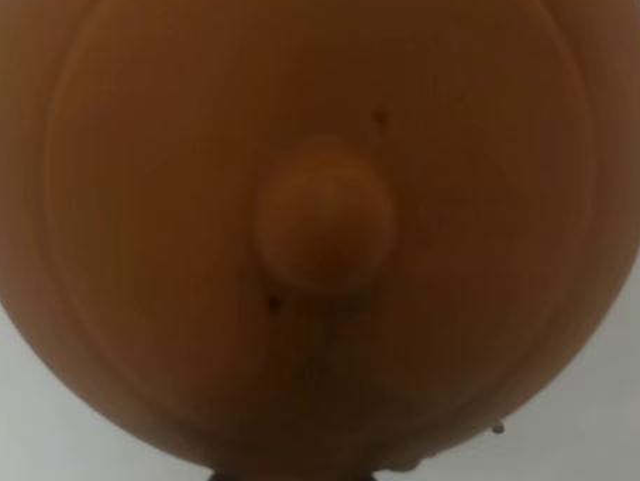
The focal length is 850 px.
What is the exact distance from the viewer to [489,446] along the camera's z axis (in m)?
0.198

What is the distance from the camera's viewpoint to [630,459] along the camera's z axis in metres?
0.183

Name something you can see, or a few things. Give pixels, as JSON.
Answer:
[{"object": "brown teapot", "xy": [310, 209]}]

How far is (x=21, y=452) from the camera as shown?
263 mm

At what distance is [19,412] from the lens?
10.14 inches

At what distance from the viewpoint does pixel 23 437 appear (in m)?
0.260

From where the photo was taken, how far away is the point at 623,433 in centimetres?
18.2

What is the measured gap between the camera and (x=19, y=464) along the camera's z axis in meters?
0.265
